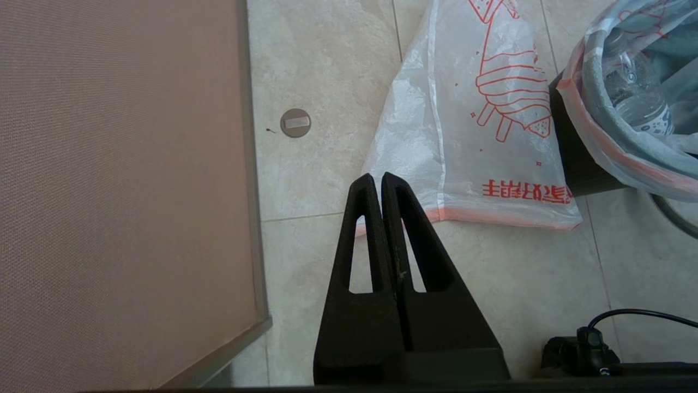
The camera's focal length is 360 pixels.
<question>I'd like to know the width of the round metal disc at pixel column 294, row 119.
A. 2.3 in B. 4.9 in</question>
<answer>A</answer>
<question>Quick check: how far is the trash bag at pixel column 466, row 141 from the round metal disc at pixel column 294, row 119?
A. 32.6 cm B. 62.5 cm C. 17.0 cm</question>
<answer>A</answer>
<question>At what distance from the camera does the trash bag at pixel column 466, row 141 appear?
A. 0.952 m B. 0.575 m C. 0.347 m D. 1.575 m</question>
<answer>B</answer>
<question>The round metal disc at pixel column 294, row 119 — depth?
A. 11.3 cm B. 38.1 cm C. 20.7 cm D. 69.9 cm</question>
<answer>D</answer>
